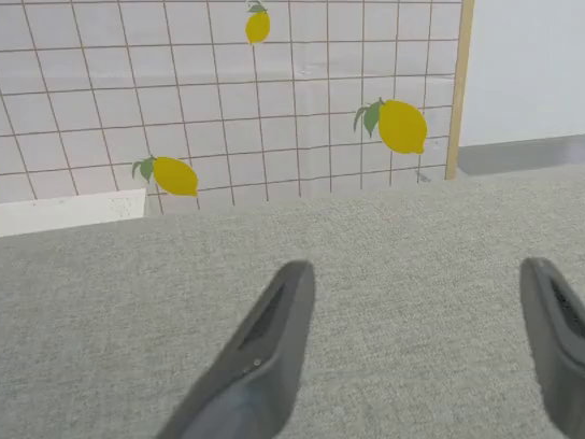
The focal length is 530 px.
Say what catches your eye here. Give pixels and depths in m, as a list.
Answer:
- lemon-print wall (87, 32): 0.674 m
- white box (45, 215): 0.730 m

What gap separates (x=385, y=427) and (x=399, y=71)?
0.682 m

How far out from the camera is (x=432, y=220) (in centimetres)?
24.1

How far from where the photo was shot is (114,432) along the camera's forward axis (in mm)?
152

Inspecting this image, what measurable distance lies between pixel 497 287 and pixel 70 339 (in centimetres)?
15.0

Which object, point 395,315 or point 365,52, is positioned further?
point 365,52

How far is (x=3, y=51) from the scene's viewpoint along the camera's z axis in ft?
2.200

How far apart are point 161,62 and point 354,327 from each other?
602 millimetres

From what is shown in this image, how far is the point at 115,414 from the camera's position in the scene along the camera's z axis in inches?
6.21

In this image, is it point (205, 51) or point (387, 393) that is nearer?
point (387, 393)

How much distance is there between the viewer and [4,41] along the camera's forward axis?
0.666 metres

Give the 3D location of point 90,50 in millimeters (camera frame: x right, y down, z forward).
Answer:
(-233, -200, 684)

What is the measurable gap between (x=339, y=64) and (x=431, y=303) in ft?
1.980

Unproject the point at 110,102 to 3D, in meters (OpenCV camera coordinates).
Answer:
(-0.222, -0.145, 0.716)

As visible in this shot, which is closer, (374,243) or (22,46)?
(374,243)

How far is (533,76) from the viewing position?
3.209ft

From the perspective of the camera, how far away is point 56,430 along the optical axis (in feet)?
0.511

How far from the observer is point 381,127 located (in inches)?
31.12
